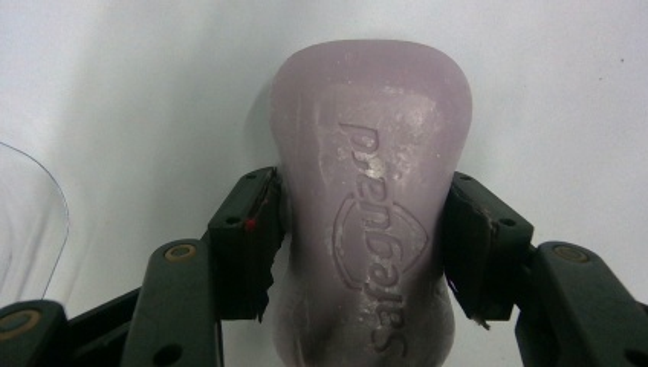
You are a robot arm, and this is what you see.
Operator: From where the camera stands, is point <118, 260> or point <162, 318> closer?
Robot: point <162, 318>
Operator: For this image, determine the depth of point <74, 194>.
Robot: 10.7 centimetres
Operator: Can you measure point <74, 194> to point <529, 127>?
Robot: 14.8 centimetres
Operator: Could you check if point <40, 38> is closer to the camera than 4 centimetres? Return a boolean.
Robot: false
